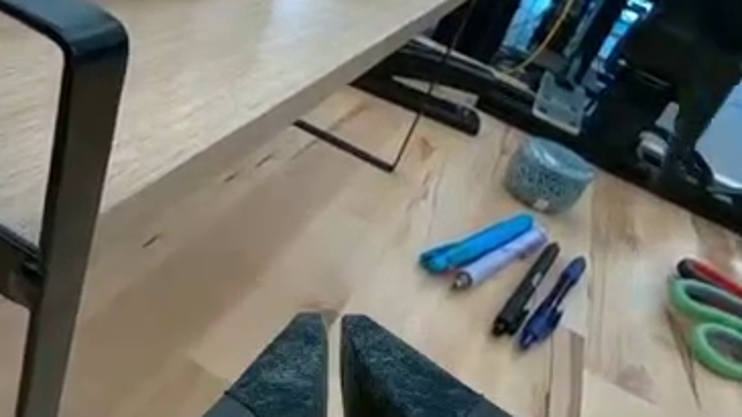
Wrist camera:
<question>If you index the photo as a matrix with rows counted from the top, does the dark pen at (509, 318) sit in a later row than the pale purple pen at (531, 241)?
A: no
B: yes</question>
<answer>B</answer>
<question>Suppose the image is a map with north at the top. Is the dark pen at (509, 318) north of the pale purple pen at (531, 241)?
A: yes
B: no</question>
<answer>B</answer>
